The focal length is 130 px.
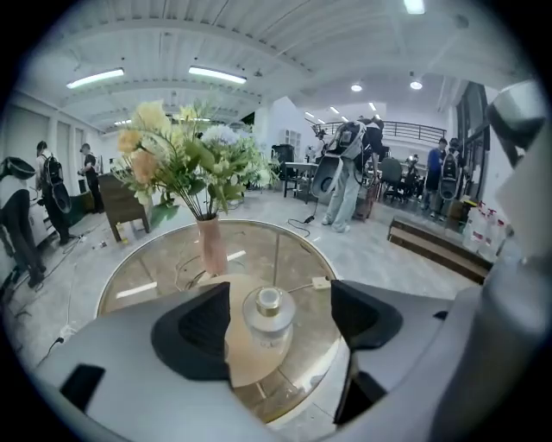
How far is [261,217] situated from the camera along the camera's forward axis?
1.783 meters

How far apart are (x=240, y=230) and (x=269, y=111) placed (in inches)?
163.22

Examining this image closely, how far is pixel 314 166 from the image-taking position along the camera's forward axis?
2.254m

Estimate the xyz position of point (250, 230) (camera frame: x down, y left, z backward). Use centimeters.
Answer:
(4.4, 11.0, -51.7)

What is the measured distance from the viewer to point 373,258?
105.9cm

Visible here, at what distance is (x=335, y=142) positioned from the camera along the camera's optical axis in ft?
3.750

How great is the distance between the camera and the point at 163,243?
36.5 cm

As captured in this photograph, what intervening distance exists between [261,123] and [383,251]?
430.0cm

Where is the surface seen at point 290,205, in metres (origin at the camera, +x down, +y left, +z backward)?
(-0.257, -0.224, -2.346)

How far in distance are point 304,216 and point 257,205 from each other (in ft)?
2.751

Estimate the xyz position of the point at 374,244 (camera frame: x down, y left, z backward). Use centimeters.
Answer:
(28.4, -110.9, -127.8)

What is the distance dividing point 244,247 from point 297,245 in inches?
7.95

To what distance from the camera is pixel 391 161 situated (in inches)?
71.18

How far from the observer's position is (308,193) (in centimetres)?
272.7

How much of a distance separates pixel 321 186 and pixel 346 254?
720 millimetres

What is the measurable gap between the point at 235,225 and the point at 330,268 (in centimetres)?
39.1

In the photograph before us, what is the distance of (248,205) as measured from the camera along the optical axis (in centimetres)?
224.6

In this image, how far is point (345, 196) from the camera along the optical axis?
137.2cm
